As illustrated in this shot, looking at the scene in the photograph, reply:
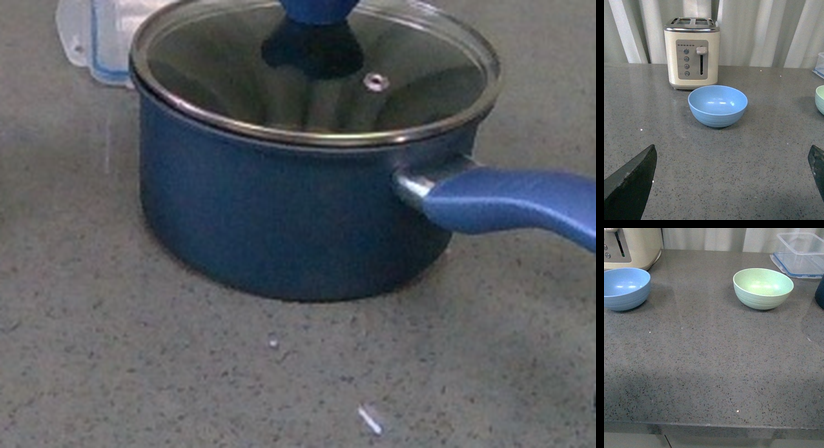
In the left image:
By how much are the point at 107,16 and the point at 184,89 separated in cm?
20.1

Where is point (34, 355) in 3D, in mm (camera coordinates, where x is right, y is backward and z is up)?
(-110, -359, -55)

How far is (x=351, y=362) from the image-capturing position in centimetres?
38.0

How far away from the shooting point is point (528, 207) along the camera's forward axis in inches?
12.87

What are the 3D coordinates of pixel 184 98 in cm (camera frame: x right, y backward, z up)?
(-4.8, -37.1, 5.3)

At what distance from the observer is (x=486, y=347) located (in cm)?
39.7

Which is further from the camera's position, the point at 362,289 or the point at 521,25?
the point at 521,25

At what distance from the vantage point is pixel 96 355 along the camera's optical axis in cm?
36.4

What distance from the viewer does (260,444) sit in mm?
337

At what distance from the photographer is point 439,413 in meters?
0.362

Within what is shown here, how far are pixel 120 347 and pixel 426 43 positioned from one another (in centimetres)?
20.6

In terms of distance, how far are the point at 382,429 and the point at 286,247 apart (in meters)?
0.085

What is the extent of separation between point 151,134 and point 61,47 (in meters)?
0.252

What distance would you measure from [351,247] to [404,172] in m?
0.042

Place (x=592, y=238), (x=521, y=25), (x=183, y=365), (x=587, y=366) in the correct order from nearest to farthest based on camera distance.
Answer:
1. (x=592, y=238)
2. (x=183, y=365)
3. (x=587, y=366)
4. (x=521, y=25)

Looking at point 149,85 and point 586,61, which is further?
point 586,61

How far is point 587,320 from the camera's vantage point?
16.55 inches

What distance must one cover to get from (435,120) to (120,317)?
158mm

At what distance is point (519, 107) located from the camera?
59.1 centimetres

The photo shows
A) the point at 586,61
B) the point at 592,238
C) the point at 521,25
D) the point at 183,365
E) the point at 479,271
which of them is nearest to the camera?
the point at 592,238

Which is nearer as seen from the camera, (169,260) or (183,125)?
(183,125)

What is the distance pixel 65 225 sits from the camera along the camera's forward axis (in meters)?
0.435

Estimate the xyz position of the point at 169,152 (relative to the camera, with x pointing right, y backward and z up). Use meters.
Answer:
(-0.058, -0.391, 0.032)
